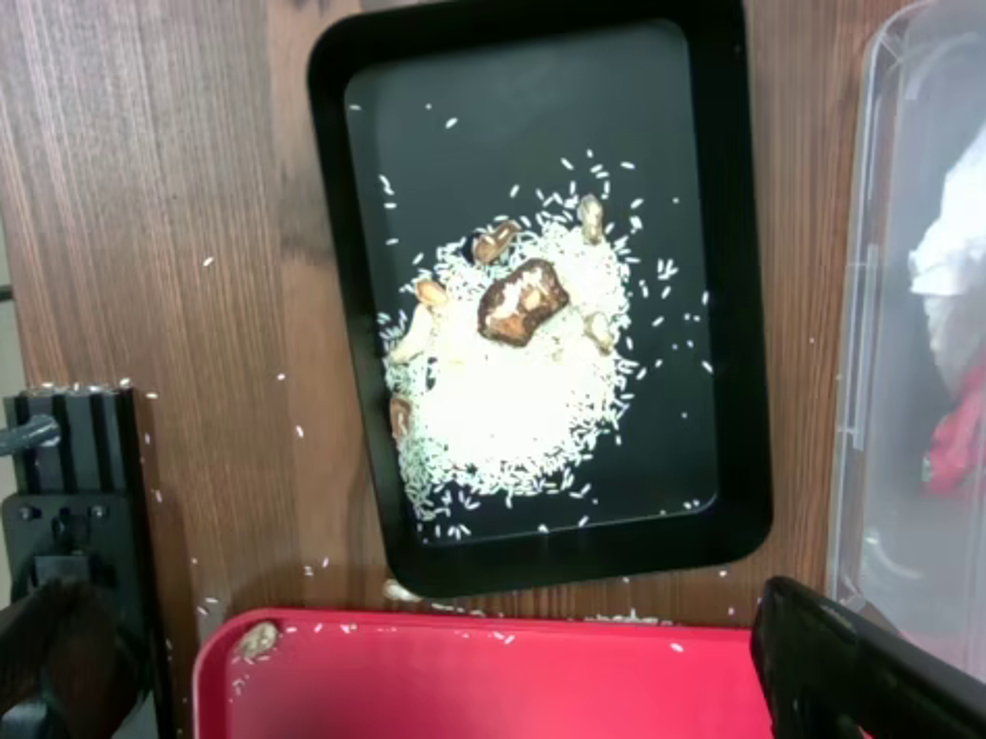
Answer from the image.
Input: Determine how far the end effector tips are from the red tray seen at (374, 677). Measure in centimetres.
Output: 31.7
